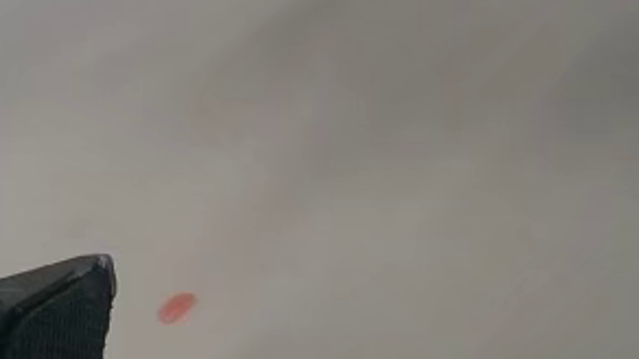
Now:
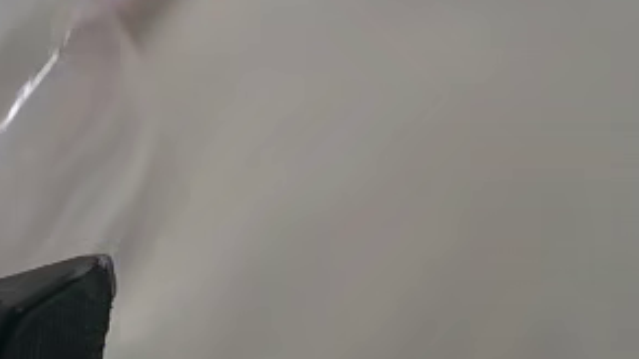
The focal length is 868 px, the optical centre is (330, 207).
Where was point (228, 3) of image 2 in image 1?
[199, 328]
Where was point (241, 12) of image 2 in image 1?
[212, 338]
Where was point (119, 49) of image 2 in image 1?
out of view
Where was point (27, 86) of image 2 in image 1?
out of view
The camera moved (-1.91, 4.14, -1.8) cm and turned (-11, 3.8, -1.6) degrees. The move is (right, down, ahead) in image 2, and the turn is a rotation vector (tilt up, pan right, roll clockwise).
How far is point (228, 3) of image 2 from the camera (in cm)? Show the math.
Match in image 1: (199, 328)
Lens distortion: small
Without the rotation = (199, 328) rotated by (11, -3.8, 1.6) degrees = (140, 156)
Shift in y = 156 − 3 = 153 px
Pixels from centre = 156 − 207 = -51 px
Depth = (focal length × move down − pixels from centre × move ahead) ÷ shift = (868 × 4.14 − (-51) × (-1.8)) ÷ 153 = (3593.52 − 91.8) ÷ 153 = 3501.72 ÷ 153 = 22.9 cm
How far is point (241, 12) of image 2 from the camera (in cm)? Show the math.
Match in image 1: (212, 338)
Lens distortion: small
Without the rotation = (212, 338) rotated by (11, -3.8, 1.6) degrees = (153, 167)
Shift in y = 167 − 12 = 155 px
Pixels from centre = 167 − 207 = -40 px
Depth = (focal length × move down − pixels from centre × move ahead) ÷ shift = (868 × 4.14 − (-40) × (-1.8)) ÷ 155 = (3593.52 − 72) ÷ 155 = 3521.52 ÷ 155 = 22.7 cm
